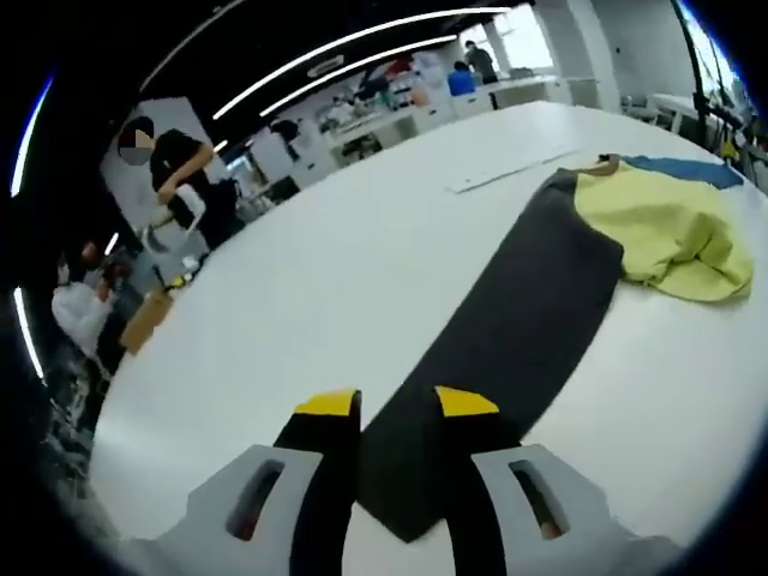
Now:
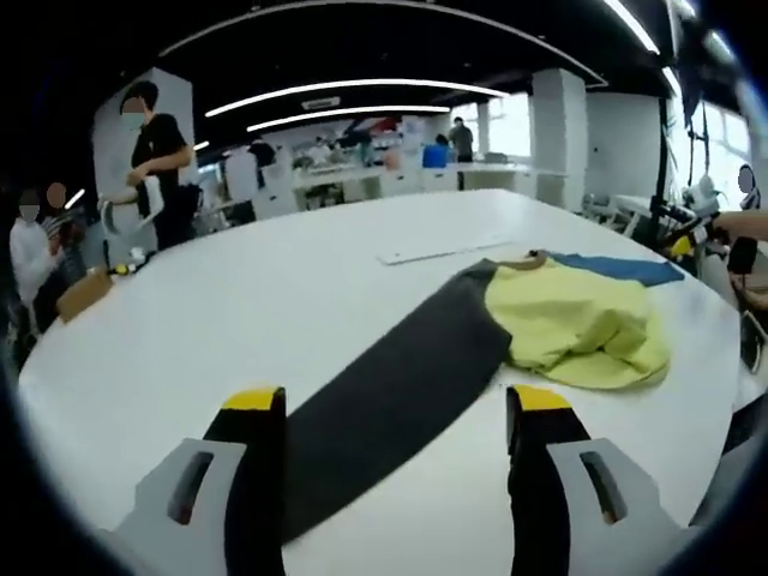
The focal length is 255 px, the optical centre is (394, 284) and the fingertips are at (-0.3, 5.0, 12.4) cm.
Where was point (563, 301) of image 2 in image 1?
[652, 205]
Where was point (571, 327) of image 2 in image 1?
[667, 233]
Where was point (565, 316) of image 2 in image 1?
[659, 221]
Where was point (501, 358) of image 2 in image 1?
[614, 272]
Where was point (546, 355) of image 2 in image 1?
[656, 265]
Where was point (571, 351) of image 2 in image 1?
[673, 259]
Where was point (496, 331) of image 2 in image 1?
[603, 242]
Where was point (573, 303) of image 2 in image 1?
[663, 206]
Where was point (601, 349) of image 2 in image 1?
[697, 257]
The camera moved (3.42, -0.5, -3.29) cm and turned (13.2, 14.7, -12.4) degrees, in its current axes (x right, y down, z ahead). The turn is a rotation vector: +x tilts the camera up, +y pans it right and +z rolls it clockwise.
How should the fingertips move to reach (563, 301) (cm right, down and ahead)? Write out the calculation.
Match in image 1: (652, 205)
Lens distortion: too large to triangulate
Estimated depth: about 25.8 cm
Right of the camera: about 20.3 cm
Down from the camera: about 2.1 cm
From the fingertips = (right, down, depth) - fingertips = (20.3, 2.1, 25.8) - (-0.3, 5.0, 12.4) = (20.6, -2.9, 13.4) cm
Between the fingers? no
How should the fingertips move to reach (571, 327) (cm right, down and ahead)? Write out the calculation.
Match in image 1: (667, 233)
Lens distortion: too large to triangulate
Estimated depth: about 23.3 cm
Right of the camera: about 19.9 cm
Down from the camera: about 4.8 cm
From the fingertips = (right, down, depth) - fingertips = (19.9, 4.8, 23.3) - (-0.3, 5.0, 12.4) = (20.2, -0.2, 10.9) cm
Between the fingers? no
